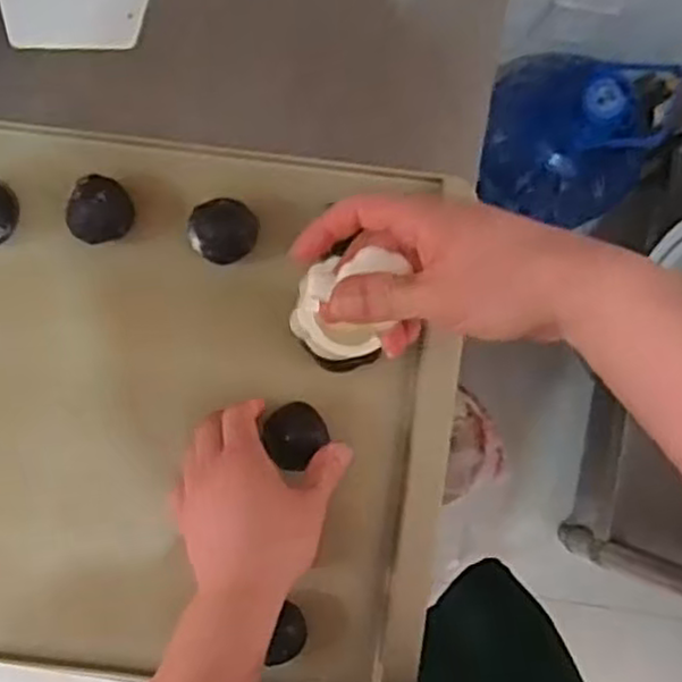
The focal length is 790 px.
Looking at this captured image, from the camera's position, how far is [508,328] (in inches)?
15.85

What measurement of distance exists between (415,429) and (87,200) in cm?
28.1

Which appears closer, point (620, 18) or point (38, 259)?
point (38, 259)

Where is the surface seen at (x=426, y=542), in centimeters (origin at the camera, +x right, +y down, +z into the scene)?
(6.1, 15.0, 57.2)

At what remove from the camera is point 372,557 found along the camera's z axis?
1.894 feet

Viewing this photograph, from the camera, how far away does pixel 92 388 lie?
570 millimetres

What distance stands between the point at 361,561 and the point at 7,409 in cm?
28.3

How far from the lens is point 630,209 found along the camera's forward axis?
4.410ft

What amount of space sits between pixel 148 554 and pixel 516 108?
77.1cm

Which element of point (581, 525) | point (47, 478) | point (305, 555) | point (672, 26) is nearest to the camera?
point (305, 555)

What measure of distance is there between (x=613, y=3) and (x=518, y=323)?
2.691 ft

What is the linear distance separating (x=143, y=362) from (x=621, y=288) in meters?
0.337

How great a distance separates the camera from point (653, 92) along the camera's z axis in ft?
3.645

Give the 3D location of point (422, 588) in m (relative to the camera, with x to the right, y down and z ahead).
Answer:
(0.059, 0.183, 0.569)

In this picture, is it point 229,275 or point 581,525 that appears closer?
point 229,275

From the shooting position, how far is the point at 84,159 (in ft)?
1.897

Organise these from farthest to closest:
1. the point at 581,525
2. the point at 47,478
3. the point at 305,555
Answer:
the point at 581,525
the point at 47,478
the point at 305,555

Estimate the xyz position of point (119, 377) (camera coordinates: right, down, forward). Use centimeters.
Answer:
(-16.6, 2.8, 57.6)

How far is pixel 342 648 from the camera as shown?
563 mm

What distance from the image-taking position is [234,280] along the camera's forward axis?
583mm

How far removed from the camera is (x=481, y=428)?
1187 millimetres

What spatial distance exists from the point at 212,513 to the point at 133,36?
36.3 centimetres
